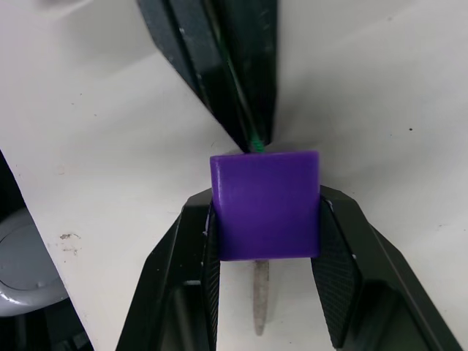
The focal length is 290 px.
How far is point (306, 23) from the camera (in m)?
0.095
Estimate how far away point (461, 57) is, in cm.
9.3
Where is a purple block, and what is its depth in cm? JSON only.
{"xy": [265, 193], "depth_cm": 7.5}
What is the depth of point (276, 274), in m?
0.096
